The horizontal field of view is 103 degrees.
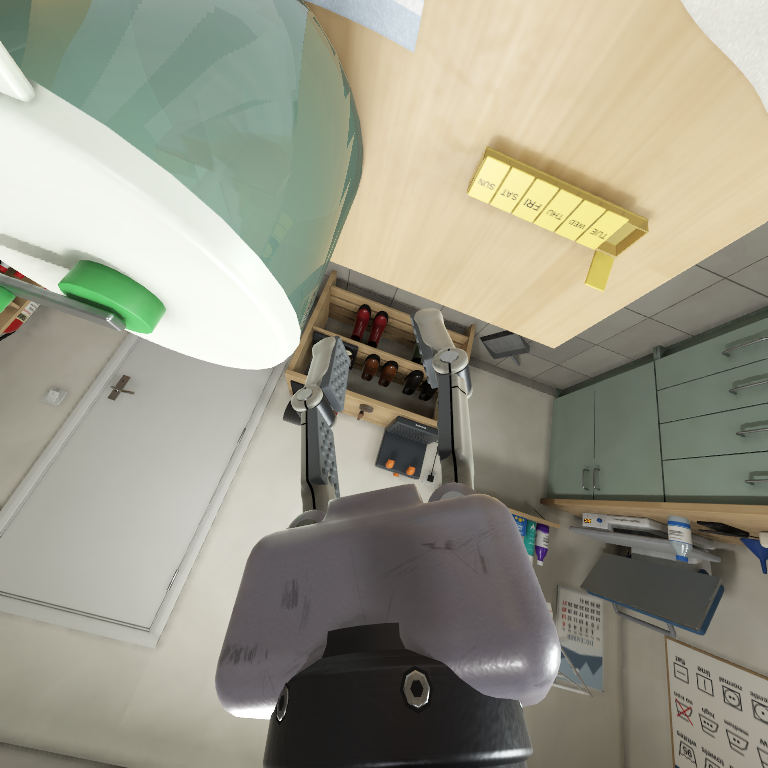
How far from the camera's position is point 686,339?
155.0 cm

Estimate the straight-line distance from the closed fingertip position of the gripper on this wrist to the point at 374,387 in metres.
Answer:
1.901

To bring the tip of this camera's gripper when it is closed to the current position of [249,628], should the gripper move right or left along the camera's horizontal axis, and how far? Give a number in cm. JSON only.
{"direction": "left", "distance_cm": 2.0}

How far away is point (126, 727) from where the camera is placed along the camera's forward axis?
4.198 feet

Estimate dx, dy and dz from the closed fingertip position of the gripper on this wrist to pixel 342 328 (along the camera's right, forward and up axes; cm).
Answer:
(-29.1, 199.5, 38.0)

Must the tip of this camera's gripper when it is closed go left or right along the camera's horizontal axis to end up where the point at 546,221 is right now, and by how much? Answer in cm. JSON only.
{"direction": "right", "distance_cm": 17.3}

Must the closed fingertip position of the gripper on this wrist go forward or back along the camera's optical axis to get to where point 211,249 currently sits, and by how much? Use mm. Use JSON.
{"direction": "forward", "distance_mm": 39}

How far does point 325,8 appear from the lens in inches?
9.35

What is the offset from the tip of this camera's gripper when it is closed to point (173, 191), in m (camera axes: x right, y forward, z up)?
(-0.103, 0.021, 0.085)

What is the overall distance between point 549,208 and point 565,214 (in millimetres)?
18

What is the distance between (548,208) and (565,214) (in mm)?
18

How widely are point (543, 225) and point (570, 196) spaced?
1.38 inches

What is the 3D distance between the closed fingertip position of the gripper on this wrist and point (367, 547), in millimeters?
85

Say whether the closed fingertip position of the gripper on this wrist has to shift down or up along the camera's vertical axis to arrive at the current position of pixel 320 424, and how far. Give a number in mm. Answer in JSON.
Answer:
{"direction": "down", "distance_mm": 25}

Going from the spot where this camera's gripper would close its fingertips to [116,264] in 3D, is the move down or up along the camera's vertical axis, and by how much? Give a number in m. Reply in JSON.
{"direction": "up", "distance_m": 0.071}

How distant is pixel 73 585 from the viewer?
138.7cm

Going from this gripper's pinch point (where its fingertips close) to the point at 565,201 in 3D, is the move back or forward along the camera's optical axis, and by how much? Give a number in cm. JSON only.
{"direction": "forward", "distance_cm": 16.5}

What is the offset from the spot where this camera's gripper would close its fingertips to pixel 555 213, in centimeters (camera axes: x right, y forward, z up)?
(17.7, 17.8, 16.2)

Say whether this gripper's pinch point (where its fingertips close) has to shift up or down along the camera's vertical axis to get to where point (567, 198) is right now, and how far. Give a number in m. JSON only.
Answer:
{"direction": "up", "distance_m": 0.168}

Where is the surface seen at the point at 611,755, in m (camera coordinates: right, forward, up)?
(1.226, 1.623, -2.001)
